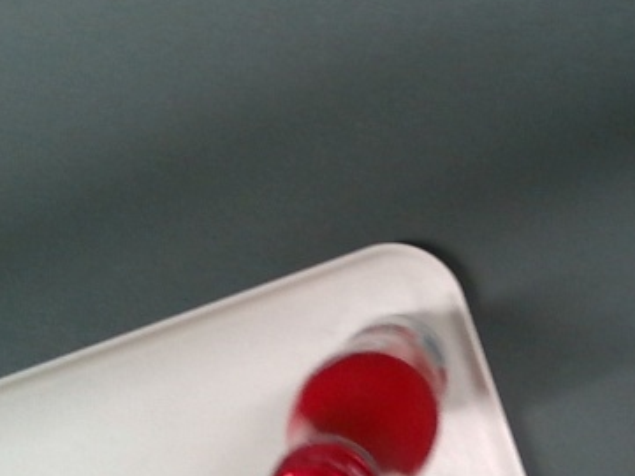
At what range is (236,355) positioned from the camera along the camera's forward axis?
337mm

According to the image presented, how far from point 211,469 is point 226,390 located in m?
0.04

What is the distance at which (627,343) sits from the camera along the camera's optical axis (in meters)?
0.30

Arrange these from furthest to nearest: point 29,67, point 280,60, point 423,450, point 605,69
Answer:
point 29,67, point 280,60, point 605,69, point 423,450

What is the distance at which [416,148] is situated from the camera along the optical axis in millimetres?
321

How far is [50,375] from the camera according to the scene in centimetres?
35.4

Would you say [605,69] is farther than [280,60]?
No

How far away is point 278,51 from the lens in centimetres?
33.3

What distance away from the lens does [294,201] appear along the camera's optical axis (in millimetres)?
331

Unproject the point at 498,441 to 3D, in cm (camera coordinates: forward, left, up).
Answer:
(31.2, -8.7, -9.8)

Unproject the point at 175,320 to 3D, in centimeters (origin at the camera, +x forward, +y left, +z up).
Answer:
(34.1, 6.9, -4.1)

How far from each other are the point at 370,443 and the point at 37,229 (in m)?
0.23

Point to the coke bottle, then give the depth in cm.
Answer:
[370,432], 20.0 cm

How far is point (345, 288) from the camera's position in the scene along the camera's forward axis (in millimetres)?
326

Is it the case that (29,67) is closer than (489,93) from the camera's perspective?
No

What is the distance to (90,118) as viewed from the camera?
350mm

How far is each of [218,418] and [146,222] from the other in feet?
0.34

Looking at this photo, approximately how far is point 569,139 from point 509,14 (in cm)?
6.4
